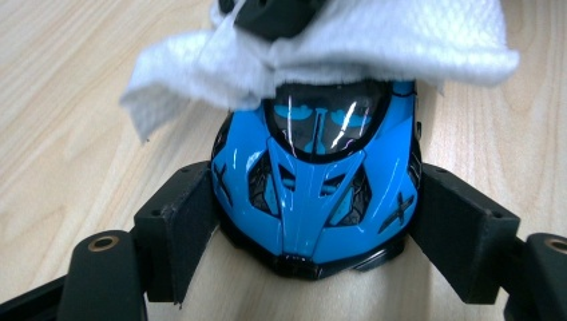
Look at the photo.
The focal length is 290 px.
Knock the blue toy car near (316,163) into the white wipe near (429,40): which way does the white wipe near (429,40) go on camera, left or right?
right
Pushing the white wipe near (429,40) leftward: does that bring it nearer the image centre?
yes
